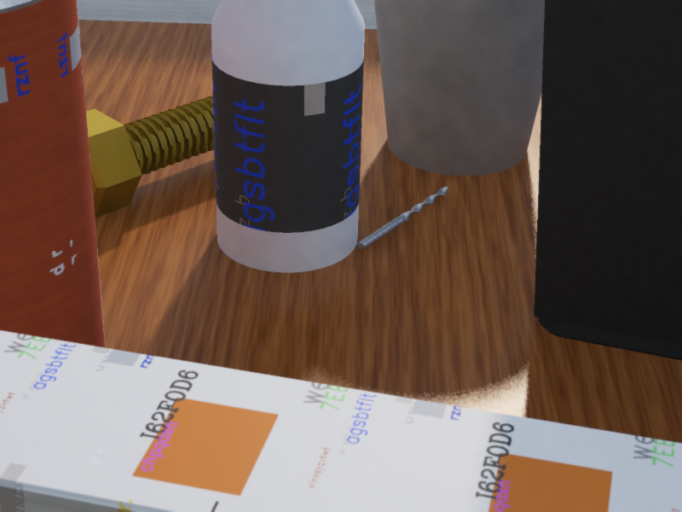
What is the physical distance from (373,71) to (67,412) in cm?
38.1

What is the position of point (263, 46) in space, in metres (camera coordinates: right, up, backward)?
(-0.023, 0.062, -0.395)

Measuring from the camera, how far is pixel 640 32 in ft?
1.00

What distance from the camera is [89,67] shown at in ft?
1.90

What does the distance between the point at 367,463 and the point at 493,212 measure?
0.883 ft

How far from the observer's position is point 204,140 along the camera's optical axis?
485 mm

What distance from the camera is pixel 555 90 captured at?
326 mm

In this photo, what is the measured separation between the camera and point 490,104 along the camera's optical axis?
1.571 feet

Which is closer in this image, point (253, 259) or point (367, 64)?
point (253, 259)

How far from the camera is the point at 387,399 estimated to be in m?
0.23

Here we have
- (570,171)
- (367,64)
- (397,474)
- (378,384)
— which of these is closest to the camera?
(397,474)

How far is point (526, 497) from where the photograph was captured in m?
0.21

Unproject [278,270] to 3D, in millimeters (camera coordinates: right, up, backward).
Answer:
(-21, -5, -434)

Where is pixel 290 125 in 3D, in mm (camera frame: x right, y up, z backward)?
(-16, 40, -407)

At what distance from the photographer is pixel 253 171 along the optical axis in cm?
41.7

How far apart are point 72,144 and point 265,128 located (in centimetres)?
8.4

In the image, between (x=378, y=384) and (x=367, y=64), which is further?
(x=367, y=64)

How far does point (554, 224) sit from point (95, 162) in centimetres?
16.5

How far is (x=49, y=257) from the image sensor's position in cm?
34.2

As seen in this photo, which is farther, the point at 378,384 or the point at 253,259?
the point at 253,259

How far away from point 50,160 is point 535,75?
0.21 metres

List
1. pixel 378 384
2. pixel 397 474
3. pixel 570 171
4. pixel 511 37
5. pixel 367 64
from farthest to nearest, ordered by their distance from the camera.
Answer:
pixel 367 64 > pixel 511 37 > pixel 378 384 > pixel 570 171 > pixel 397 474

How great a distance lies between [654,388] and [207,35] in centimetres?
31.2
